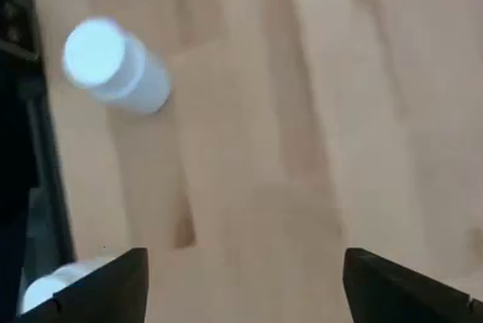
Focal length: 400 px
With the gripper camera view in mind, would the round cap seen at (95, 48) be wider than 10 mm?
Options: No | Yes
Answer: Yes
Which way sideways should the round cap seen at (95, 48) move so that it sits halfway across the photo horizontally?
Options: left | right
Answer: right
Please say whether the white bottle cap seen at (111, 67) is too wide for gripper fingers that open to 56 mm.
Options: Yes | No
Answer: No
